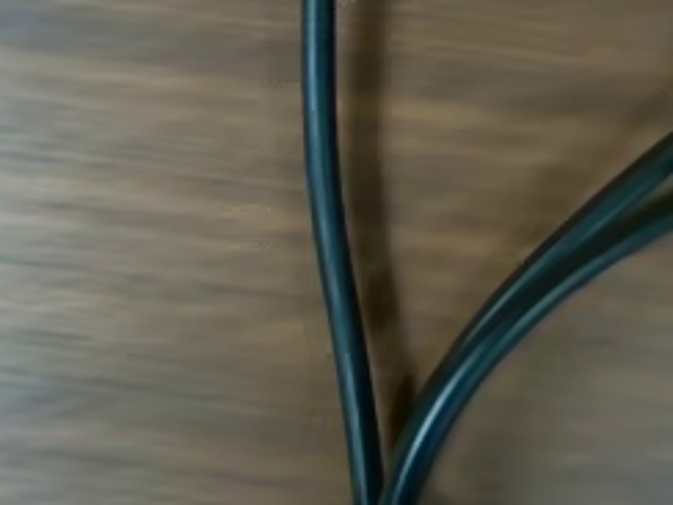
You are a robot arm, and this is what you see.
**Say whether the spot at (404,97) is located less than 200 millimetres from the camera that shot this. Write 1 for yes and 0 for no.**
1

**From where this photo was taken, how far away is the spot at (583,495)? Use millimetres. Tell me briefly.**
From where the picture was taken, the spot at (583,495) is about 99 millimetres away.

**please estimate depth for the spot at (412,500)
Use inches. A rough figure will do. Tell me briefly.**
The spot at (412,500) appears at a camera distance of 4 inches.

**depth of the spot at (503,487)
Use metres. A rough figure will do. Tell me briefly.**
Relative to the camera, the spot at (503,487) sits at a depth of 0.10 metres.

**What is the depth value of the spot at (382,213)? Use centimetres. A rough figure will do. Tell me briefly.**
Along the camera's viewing axis, the spot at (382,213) is 10 centimetres out.

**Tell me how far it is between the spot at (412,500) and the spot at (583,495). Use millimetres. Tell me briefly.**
The distance of the spot at (412,500) from the spot at (583,495) is about 20 millimetres.

